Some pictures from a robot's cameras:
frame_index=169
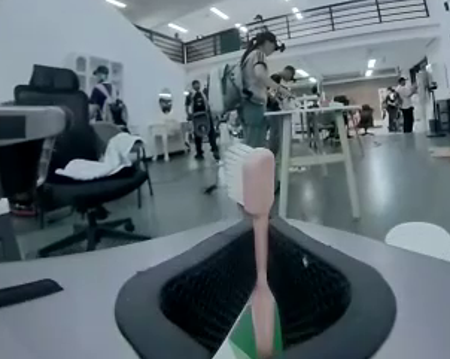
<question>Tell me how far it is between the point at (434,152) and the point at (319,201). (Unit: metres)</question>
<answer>2.2 m</answer>
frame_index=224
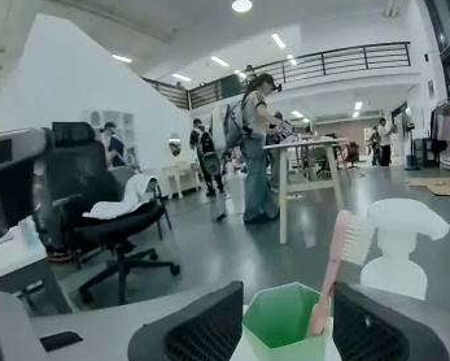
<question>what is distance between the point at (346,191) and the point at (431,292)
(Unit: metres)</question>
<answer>2.3 m</answer>
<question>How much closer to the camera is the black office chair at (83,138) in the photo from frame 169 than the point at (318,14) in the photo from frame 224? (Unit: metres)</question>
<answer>2.9 m</answer>
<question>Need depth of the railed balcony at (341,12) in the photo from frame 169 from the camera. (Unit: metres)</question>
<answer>4.0 m</answer>
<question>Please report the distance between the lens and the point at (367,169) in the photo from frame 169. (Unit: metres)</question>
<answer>2.4 m</answer>
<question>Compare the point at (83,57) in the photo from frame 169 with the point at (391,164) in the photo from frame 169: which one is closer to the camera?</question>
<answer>the point at (391,164) in the photo from frame 169</answer>
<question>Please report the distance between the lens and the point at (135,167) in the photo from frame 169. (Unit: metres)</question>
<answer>1.4 m</answer>
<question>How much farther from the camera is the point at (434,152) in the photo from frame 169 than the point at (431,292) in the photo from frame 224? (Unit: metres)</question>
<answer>1.9 m</answer>
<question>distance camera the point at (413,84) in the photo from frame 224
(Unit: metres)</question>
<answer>3.4 m</answer>
